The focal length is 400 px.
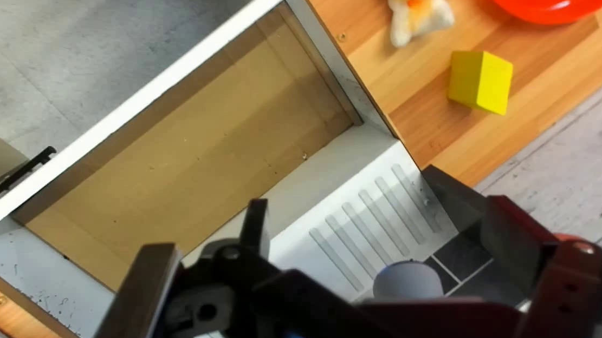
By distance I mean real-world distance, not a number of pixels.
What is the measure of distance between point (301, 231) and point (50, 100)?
69.6 cm

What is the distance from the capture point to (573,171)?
312mm

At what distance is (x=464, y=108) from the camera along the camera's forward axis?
0.339 m

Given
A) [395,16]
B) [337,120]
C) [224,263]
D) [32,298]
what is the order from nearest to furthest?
[224,263] → [395,16] → [32,298] → [337,120]

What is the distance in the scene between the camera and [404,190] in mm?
355

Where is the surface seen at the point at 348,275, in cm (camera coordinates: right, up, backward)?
(4.4, -10.0, -37.2)

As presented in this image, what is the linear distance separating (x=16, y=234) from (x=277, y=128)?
26.1cm

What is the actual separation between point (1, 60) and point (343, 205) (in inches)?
30.55

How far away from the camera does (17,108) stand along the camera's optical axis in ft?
2.605

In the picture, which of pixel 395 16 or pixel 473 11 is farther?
pixel 473 11

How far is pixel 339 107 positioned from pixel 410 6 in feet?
0.507

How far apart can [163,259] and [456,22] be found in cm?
29.6

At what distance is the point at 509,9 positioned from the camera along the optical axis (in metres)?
0.298

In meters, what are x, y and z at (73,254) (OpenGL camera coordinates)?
(-0.229, -0.087, -0.407)

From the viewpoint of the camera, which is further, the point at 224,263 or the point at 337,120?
the point at 337,120

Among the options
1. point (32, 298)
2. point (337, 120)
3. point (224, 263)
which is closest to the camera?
point (224, 263)

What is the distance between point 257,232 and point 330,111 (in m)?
0.306

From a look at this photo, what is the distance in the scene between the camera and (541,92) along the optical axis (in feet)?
1.143

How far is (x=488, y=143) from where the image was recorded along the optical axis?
35.5 cm

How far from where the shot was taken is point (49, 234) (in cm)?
39.3

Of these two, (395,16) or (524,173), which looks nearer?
(395,16)

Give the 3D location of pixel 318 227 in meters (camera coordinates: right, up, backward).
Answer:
(0.015, -0.052, -0.351)

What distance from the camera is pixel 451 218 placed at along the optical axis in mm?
368
